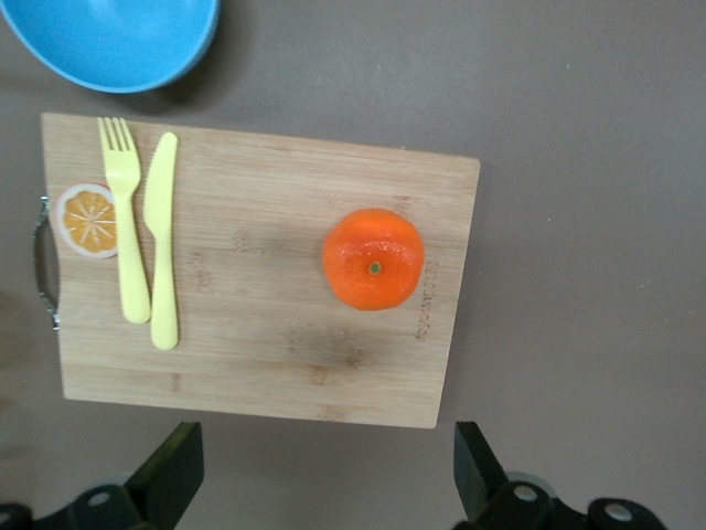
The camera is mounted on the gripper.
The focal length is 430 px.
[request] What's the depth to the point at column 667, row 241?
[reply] I'd say 36.2 cm.
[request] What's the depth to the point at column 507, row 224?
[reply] I'd say 35.4 cm.
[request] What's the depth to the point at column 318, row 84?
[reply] I'd say 32.3 cm.
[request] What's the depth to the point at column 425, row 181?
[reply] I'd say 33.0 cm.
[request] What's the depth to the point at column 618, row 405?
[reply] I'd say 40.1 cm.
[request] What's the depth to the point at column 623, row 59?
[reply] I'd say 32.5 cm.
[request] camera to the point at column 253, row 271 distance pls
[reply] It's about 34.4 cm away.
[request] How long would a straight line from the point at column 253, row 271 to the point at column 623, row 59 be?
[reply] The distance is about 33.1 cm.
